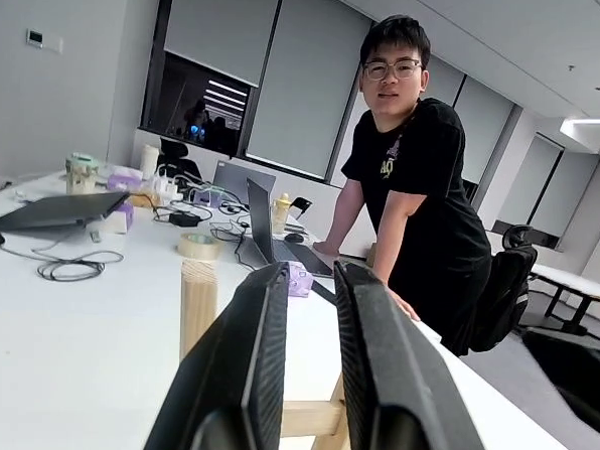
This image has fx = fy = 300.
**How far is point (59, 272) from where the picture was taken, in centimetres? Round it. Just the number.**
57

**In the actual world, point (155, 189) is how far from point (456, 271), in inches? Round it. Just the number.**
49

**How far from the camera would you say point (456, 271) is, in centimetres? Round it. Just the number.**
104

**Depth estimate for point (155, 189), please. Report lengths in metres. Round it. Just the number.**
1.33

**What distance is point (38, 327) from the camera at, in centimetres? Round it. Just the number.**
42

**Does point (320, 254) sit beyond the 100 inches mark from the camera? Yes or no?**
no

